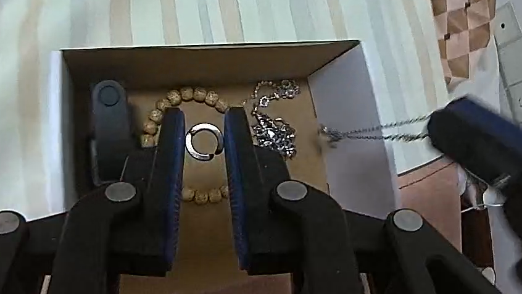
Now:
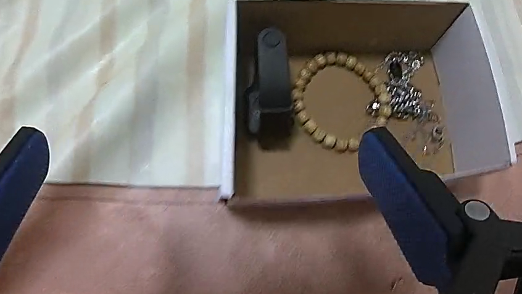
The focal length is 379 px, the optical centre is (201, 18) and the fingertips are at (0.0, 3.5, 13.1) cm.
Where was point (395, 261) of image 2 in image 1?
out of view
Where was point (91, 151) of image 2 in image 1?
out of view
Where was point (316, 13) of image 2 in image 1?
[166, 56]
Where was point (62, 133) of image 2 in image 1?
out of view
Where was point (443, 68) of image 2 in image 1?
[322, 100]
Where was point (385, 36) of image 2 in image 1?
[253, 68]
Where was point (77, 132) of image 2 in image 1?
out of view
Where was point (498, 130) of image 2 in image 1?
[381, 163]
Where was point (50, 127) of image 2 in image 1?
out of view
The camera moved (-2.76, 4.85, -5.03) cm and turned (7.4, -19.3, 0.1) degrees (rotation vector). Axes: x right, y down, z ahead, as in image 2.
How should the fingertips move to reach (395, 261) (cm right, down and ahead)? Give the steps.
In image 1: out of view, so can't triangulate
Depth ~ 19.4 cm
Right of the camera ~ 13.1 cm
Down from the camera ~ 16.4 cm
Offset = (right, down, depth) - fingertips = (13.1, 16.4, 19.4) - (0.0, 3.5, 13.1) = (13.1, 12.9, 6.3) cm
Would the fingertips close on that exact spot? no
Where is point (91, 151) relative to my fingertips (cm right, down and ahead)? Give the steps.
In image 1: out of view, so can't triangulate
Depth ~ 24.1 cm
Right of the camera ~ -7.6 cm
Down from the camera ~ 9.0 cm
Offset = (right, down, depth) - fingertips = (-7.6, 9.0, 24.1) - (0.0, 3.5, 13.1) = (-7.6, 5.5, 11.0) cm
Would the fingertips close on that exact spot? no
